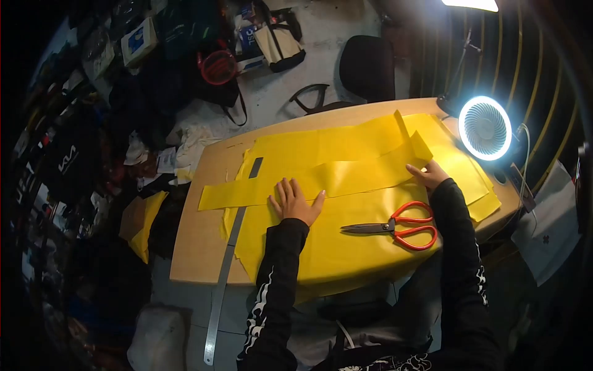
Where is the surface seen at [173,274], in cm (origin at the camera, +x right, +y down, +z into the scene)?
(-37.0, 24.4, 42.2)

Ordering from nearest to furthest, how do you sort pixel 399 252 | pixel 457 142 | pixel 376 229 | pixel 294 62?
1. pixel 399 252
2. pixel 376 229
3. pixel 457 142
4. pixel 294 62

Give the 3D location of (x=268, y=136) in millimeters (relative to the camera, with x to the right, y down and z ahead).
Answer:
(-119, -199, 675)

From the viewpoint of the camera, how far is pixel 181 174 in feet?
4.254

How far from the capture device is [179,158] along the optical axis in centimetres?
122.4

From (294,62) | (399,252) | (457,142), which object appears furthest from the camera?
(294,62)

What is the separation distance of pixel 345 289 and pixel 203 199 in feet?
1.753

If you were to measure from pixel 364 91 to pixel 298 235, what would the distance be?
1.055 meters

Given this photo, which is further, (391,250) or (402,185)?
(402,185)

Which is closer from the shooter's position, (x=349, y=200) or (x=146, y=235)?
(x=349, y=200)

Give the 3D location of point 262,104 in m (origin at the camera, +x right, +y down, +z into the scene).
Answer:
(-0.281, -0.638, 1.284)

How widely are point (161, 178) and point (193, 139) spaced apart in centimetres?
45.4

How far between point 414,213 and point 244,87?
1273mm

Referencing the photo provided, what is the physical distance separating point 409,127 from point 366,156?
19.1 cm

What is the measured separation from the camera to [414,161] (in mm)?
412

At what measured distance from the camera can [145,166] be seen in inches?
51.63

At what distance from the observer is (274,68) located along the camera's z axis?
894 millimetres

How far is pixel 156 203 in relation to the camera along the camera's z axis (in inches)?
42.63

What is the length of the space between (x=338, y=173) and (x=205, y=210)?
0.409m

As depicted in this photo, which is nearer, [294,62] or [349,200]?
[349,200]

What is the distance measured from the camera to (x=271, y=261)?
1.162ft

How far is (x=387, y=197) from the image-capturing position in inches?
16.22

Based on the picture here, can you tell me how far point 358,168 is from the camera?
47.6cm
